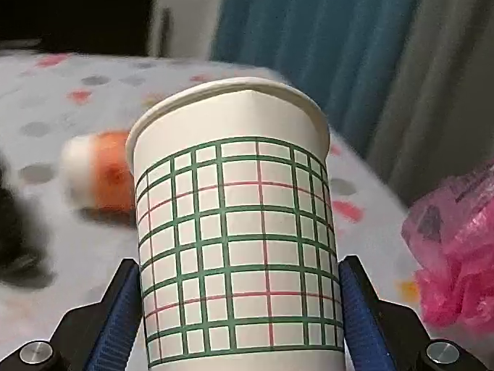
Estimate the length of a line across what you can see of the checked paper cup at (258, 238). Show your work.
True size: about 5.2 cm
Edges: (137, 248), (334, 232)
Size in pixels = sqrt((334 - 137)^2 + (248 - 232)^2) = 198 px
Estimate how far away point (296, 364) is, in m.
0.093
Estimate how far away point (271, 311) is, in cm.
9.6
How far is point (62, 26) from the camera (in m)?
1.486
